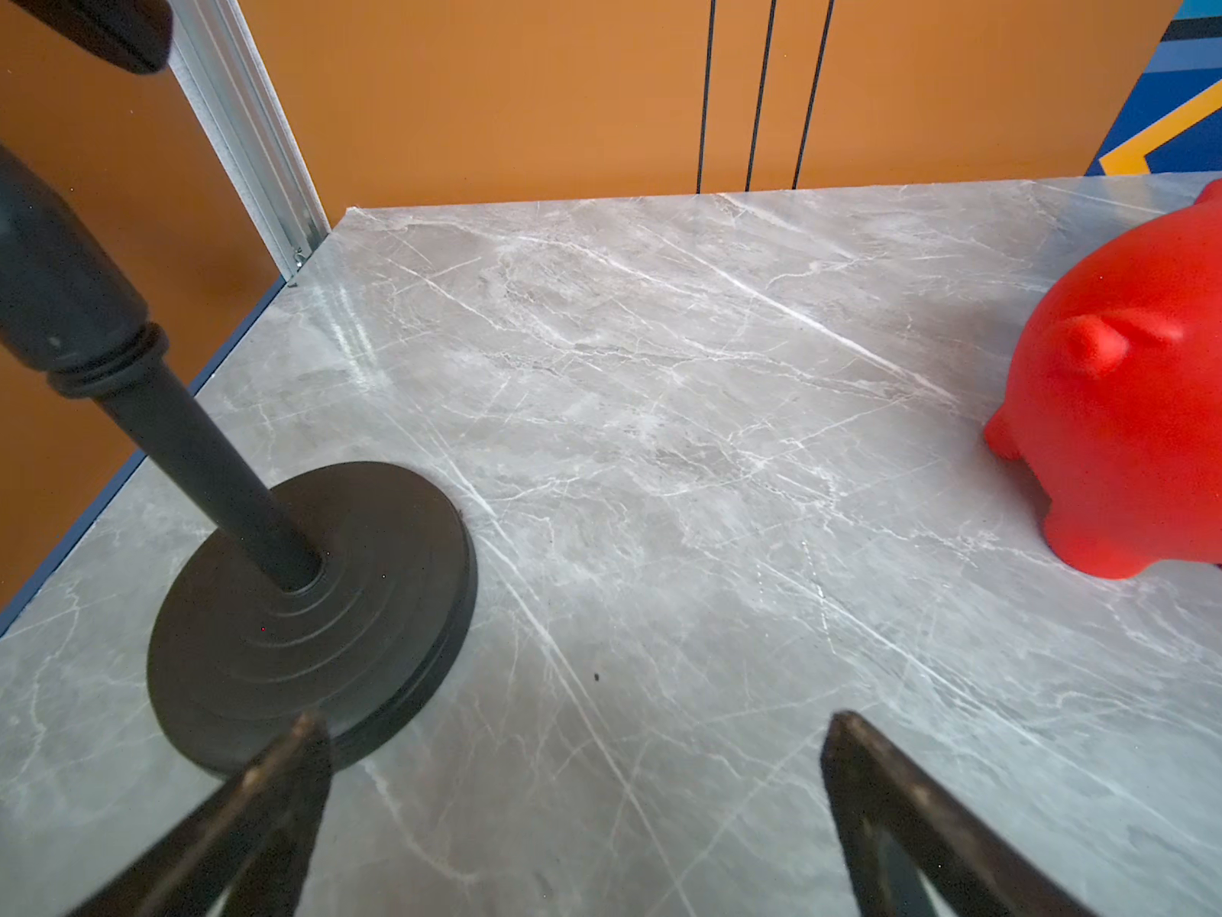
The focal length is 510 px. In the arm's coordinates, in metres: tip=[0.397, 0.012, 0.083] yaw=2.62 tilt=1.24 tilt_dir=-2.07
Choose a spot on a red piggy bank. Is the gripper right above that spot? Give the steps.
Red piggy bank: at (1173, 412)
Spot straight below the gripper: (597, 825)
Offset right in the picture ≈ 0.159 m
Offset up in the picture ≈ 0.072 m
Picture right, in the arm's axes = (cos(yaw), sin(yaw)) = (cos(2.62), sin(2.62)) = (-0.867, 0.498)
Picture up, in the arm's axes = (-sin(yaw), cos(yaw)) = (-0.498, -0.867)
Move = offset right · picture right + offset up · picture up = 0.159 · (-0.867, 0.498) + 0.072 · (-0.498, -0.867) = (-0.174, 0.017) m
New position = tip + move = (0.397, 0.012) + (-0.174, 0.017) = (0.223, 0.029) m
Length of the move = √((-0.174)² + 0.017²) = 0.175 m
Lined up (within 0.02 m)? 0.175 ≥ 0.02, so no
